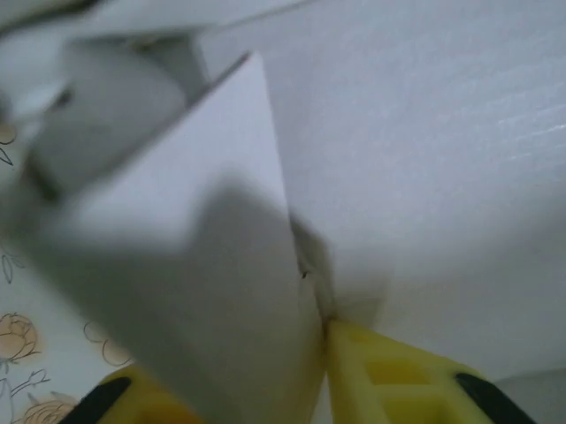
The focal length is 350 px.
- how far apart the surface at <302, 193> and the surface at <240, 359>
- 2.2 inches
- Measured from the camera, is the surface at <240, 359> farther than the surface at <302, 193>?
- No
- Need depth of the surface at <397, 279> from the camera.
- 4.5 inches
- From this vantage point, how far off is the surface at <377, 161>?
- 4.3 inches
